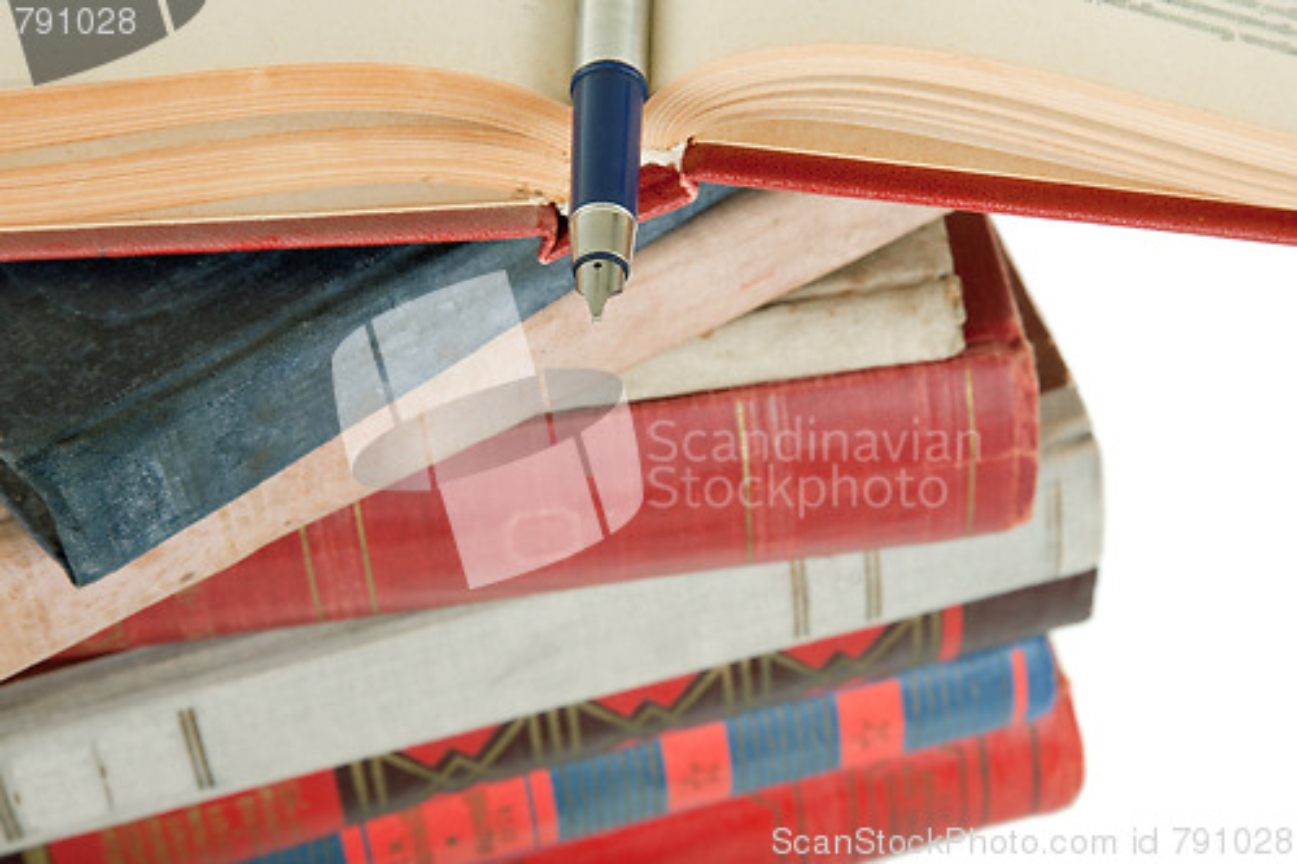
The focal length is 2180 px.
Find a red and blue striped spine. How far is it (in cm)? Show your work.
Position in the image: (714, 764)
Edge pixels: (263, 857), (1057, 670)
Apparent size = sqrt((1057 - 263)^2 + (857 - 670)^2) = 816 px
True size ≈ 17.4 cm
Depth = focal length * true size / apparent size = 2180 * 17.4 / 816 = 46.5 cm
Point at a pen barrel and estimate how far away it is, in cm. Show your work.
Position in the image: (608, 133)
Edge pixels: (605, 201), (610, 60)
Apparent size = sqrt((610 - 605)^2 + (201 - 60)^2) = 141 px
True size ≈ 2.2 cm
Depth = focal length * true size / apparent size = 2180 * 2.2 / 141 = 34.0 cm
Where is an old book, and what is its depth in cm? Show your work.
Position in the image: (870, 328)
Edge pixels: (84, 647), (1002, 367)
Apparent size = sqrt((1002 - 84)^2 + (647 - 367)^2) = 960 px
True size ≈ 17.9 cm
Depth = focal length * true size / apparent size = 2180 * 17.9 / 960 = 40.6 cm
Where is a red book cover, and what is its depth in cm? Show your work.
Position in the image: (701, 486)
Edge pixels: (71, 649), (1036, 393)
Apparent size = sqrt((1036 - 71)^2 + (649 - 393)^2) = 998 px
True size ≈ 18.9 cm
Depth = focal length * true size / apparent size = 2180 * 18.9 / 998 = 41.3 cm
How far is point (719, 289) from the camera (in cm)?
39.7
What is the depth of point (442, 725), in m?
0.429
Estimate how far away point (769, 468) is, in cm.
41.1
